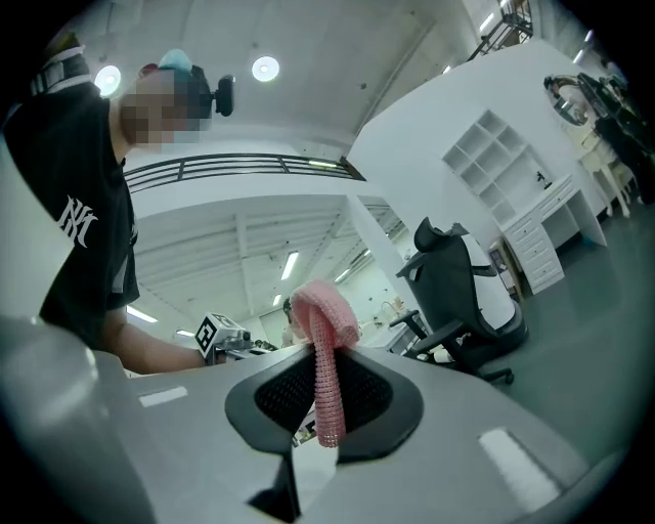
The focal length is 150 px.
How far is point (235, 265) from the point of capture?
2684 millimetres

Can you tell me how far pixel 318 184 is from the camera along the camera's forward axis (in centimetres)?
214.7

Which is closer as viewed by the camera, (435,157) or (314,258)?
(435,157)

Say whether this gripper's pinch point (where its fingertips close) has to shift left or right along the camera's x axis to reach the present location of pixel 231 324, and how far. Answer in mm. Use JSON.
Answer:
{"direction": "left", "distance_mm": 196}

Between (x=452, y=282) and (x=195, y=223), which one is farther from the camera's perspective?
(x=195, y=223)

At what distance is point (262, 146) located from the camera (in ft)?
9.758

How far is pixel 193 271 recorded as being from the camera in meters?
2.147

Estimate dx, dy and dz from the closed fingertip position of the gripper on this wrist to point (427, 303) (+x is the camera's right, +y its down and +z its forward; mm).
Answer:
(871, 287, 1069)

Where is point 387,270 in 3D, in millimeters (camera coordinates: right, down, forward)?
(817, 89, 2015)

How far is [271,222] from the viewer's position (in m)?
2.348

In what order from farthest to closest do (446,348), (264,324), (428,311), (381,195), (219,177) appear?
(264,324)
(381,195)
(219,177)
(428,311)
(446,348)

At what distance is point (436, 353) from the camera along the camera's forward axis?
0.708 metres

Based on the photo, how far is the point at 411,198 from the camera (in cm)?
231.2

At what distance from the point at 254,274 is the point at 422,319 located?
3322mm

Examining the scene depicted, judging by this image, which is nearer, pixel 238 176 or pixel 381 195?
pixel 238 176

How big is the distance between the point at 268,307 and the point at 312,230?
377.0 cm

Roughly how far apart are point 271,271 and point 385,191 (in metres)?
3.075

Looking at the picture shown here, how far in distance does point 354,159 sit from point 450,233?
123.52 inches

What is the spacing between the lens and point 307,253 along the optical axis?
386.2cm

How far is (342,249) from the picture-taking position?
15.366ft

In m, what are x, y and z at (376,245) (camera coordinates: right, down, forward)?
(0.686, -0.270, 2.104)

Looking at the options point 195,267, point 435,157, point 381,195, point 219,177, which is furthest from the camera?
point 381,195

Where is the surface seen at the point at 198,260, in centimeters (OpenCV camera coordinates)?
(-206.7, -6.1, 203.1)

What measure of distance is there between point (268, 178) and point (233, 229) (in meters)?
0.889

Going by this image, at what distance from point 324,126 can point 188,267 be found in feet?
16.459

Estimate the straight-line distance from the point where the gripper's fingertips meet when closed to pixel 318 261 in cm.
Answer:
414.1

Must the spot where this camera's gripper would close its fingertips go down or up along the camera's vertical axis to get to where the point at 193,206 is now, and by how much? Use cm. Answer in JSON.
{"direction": "up", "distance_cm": 64.2}
